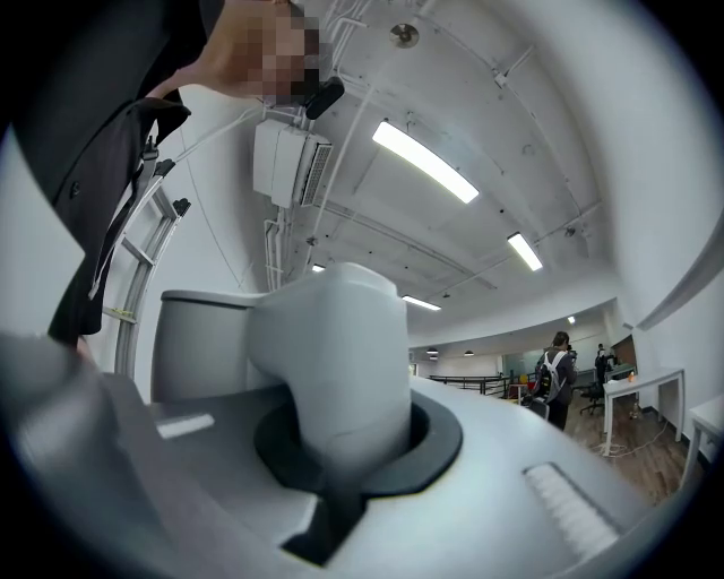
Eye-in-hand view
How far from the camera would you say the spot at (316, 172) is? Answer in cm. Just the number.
157.1
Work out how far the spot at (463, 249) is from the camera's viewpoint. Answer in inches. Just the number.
118.2
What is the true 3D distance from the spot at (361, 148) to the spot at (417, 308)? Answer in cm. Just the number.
557.6
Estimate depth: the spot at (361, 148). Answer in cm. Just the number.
171.0
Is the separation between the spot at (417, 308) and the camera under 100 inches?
no
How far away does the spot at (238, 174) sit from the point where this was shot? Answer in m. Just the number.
1.493
